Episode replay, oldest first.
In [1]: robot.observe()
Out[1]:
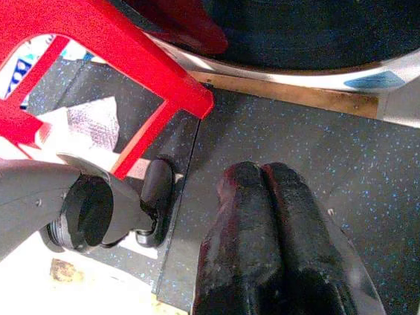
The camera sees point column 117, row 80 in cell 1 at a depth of 27.4 in.
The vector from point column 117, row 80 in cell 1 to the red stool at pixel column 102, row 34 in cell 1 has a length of 14.4 in.
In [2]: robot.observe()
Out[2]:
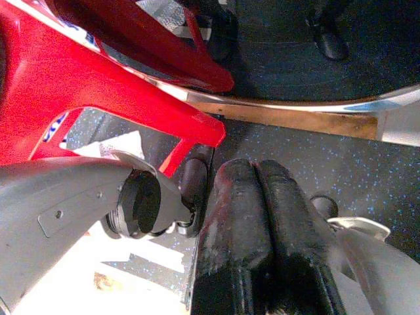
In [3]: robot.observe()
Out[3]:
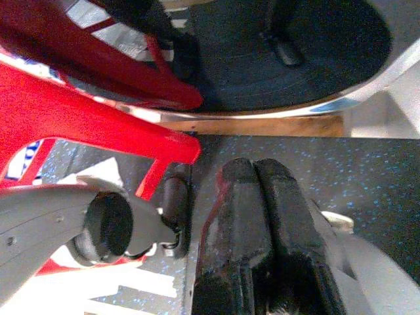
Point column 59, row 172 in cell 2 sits 7.5 in from the camera.
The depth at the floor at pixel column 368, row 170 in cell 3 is 21.9 in.
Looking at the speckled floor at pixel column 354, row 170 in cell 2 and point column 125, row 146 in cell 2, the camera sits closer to the speckled floor at pixel column 354, row 170 in cell 2.
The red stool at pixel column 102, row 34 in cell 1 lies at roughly 13.6 in from the camera.
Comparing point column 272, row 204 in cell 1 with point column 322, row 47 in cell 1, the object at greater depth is point column 322, row 47 in cell 1.
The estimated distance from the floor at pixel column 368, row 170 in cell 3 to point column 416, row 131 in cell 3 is 5.4 in.
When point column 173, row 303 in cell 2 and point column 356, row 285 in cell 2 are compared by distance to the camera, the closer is point column 356, row 285 in cell 2.
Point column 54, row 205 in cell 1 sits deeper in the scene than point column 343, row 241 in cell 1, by 7.6 in.
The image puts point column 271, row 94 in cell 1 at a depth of 26.3 in.
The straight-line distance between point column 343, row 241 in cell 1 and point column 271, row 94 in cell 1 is 25.1 in.
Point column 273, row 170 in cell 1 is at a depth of 3.2 in.
